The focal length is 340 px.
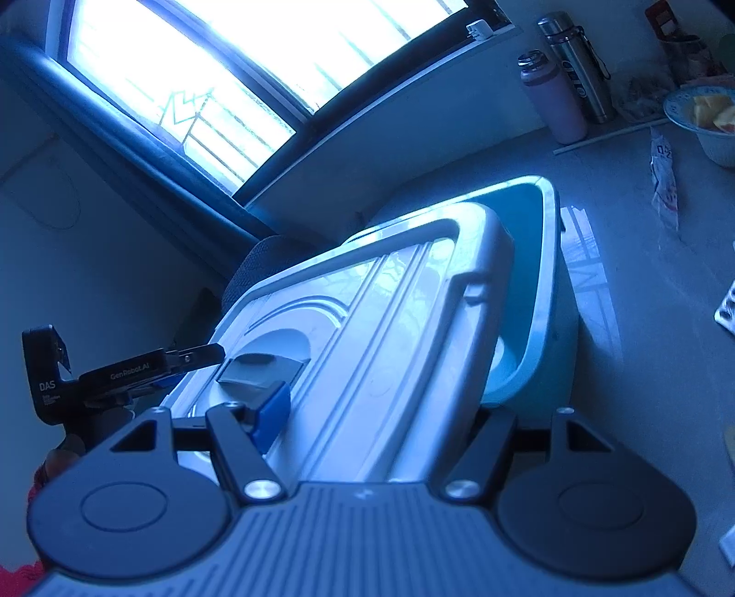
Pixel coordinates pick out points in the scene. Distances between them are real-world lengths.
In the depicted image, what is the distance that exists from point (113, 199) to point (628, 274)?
2.043 meters

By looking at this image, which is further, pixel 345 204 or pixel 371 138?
pixel 345 204

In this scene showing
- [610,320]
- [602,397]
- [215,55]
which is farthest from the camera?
[215,55]

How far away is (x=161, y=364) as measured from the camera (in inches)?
8.72

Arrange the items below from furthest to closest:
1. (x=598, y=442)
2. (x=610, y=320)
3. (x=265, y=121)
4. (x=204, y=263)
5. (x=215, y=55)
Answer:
(x=204, y=263) > (x=265, y=121) > (x=215, y=55) > (x=610, y=320) > (x=598, y=442)

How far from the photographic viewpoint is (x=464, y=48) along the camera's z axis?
22.65 inches

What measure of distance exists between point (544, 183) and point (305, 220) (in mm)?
1111

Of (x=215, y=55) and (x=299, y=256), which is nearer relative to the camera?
(x=215, y=55)

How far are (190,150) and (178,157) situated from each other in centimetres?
30.5

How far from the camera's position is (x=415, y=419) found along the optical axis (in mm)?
95

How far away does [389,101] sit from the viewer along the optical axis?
29.15 inches

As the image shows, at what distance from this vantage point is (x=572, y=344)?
0.298 metres

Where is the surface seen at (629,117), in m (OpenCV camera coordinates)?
(0.502, -0.362, 0.425)

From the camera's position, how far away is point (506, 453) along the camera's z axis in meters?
0.070

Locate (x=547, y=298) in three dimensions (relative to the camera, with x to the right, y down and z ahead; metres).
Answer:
(0.119, -0.006, 0.202)

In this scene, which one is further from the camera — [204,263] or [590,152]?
[204,263]

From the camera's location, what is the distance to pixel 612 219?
381 millimetres

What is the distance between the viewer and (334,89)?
94.0cm

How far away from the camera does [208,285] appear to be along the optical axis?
1737 mm

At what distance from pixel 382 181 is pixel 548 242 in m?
0.828

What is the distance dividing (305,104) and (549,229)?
3.474 ft

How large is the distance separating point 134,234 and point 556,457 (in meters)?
1.952

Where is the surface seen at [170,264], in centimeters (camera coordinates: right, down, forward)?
(-104.9, -23.6, 162.2)
